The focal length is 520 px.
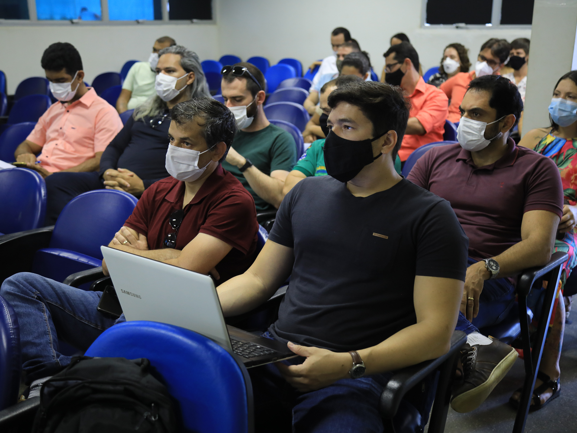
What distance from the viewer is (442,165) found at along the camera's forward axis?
221 cm

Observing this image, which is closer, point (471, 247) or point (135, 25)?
point (471, 247)

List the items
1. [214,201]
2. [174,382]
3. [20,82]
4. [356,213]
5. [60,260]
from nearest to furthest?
[174,382]
[356,213]
[214,201]
[60,260]
[20,82]

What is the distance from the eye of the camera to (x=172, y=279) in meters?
1.10

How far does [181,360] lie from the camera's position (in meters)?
1.04

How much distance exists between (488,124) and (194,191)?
1169 mm

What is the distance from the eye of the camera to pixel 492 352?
1.46m

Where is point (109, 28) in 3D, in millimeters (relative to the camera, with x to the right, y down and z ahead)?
(-2729, -2859, 8016)

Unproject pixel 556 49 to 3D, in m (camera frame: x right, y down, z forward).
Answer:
(1.50, -0.94, 2.91)

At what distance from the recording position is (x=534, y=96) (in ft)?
9.85

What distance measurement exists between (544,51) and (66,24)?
6778mm

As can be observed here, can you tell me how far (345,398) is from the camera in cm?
123

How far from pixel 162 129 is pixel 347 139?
196 cm

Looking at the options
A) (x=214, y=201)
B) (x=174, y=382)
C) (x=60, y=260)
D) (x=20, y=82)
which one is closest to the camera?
(x=174, y=382)

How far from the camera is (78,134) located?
3589 mm

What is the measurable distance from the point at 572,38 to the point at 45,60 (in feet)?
10.7

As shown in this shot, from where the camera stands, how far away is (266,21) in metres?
9.21

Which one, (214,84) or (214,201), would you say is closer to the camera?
(214,201)

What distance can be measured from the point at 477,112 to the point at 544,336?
881 millimetres

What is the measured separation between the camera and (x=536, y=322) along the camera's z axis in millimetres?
2034

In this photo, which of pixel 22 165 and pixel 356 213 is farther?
pixel 22 165

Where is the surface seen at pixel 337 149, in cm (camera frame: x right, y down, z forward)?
(13, -18, 143)

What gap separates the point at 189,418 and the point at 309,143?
3002 millimetres
